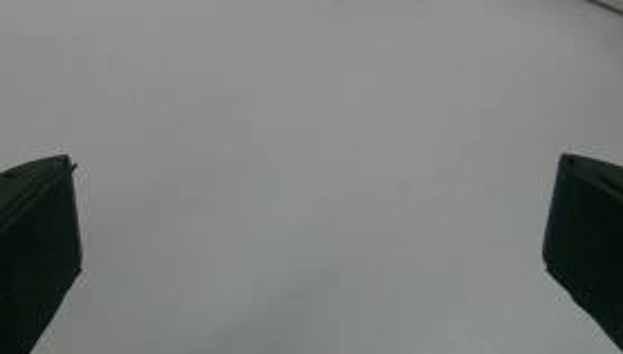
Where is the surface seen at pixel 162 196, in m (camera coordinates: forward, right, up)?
(0.202, -0.064, -0.008)

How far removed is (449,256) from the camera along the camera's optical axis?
205mm

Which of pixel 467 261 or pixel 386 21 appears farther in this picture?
pixel 386 21

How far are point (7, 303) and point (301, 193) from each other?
0.509 ft

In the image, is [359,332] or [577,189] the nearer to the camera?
[577,189]

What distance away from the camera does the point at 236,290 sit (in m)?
0.178

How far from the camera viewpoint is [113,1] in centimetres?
30.7

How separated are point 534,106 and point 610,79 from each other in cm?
7.1

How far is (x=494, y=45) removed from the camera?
33.2 cm

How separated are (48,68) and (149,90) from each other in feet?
0.195

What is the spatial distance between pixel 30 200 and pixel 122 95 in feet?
0.617

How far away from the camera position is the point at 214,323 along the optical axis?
0.168 meters

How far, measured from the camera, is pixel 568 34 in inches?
14.08

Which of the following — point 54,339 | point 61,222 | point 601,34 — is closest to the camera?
point 61,222

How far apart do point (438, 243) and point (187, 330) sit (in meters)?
0.106

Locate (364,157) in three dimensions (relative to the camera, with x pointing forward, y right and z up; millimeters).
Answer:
(237, 24, 9)

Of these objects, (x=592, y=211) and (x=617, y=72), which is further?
(x=617, y=72)

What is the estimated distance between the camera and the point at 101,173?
0.205 metres

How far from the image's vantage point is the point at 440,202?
0.738 ft

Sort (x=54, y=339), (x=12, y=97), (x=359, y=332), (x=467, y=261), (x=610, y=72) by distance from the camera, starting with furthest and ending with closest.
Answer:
(x=610, y=72)
(x=12, y=97)
(x=467, y=261)
(x=359, y=332)
(x=54, y=339)

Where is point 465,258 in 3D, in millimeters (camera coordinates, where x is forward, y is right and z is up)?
(205, 61, -33)

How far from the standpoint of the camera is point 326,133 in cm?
24.6
